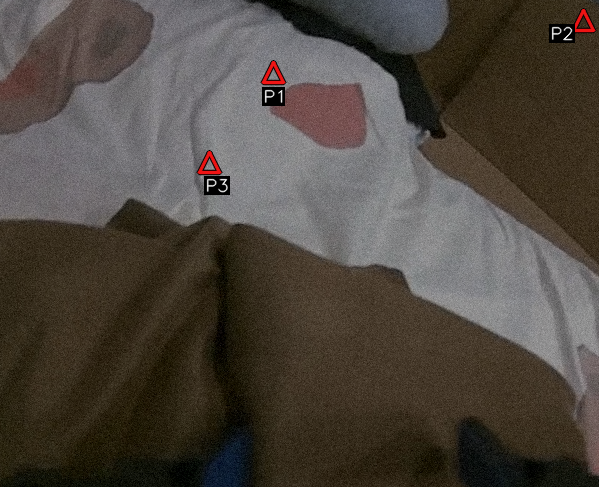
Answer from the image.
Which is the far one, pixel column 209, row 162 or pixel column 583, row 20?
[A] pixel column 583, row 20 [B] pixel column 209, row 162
A
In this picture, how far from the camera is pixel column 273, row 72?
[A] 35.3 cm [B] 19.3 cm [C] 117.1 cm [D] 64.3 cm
A
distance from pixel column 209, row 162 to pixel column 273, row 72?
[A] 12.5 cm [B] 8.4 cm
B
